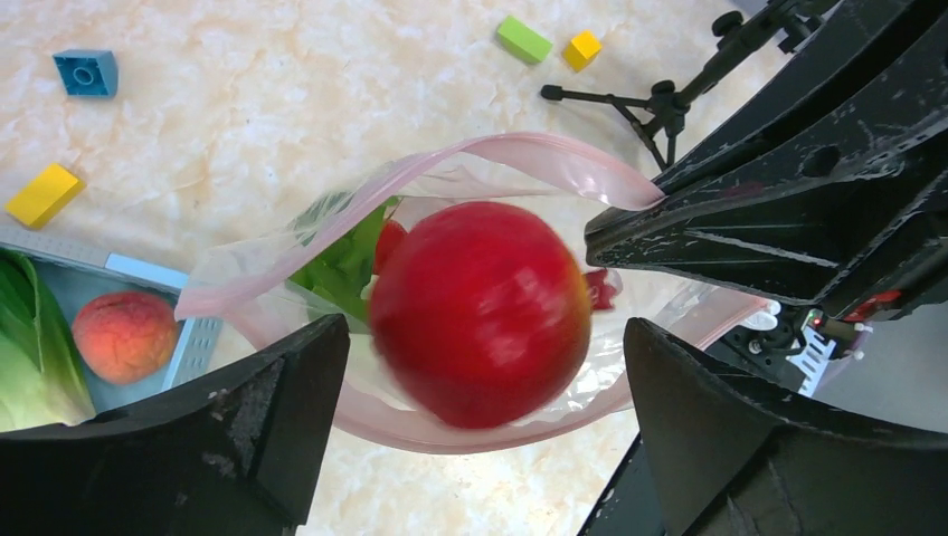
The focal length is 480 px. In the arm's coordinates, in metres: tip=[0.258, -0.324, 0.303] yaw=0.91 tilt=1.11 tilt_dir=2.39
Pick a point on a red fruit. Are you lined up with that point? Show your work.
Red fruit: pixel (479, 304)
Going straight down, the gripper lands at: (481, 330)
Offset right in the image ~ -0.003 m
Offset up in the image ~ 0.007 m
Image right, in the arm's axes = (cos(yaw), sin(yaw)) = (cos(0.91), sin(0.91)) = (0.614, 0.790)
Image up, in the arm's axes = (-sin(yaw), cos(yaw)) = (-0.790, 0.614)
Move = offset right * image right + offset up * image up = -0.003 * (0.614, 0.790) + 0.007 * (-0.790, 0.614) = (-0.007, 0.002) m
Target = tip + move = (0.258, -0.324) + (-0.007, 0.002) = (0.251, -0.322) m
Distance to move = sqrt((-0.007)**2 + 0.002**2) = 0.007 m
Lined up (within 0.02 m)? 0.007 < 0.02, so yes
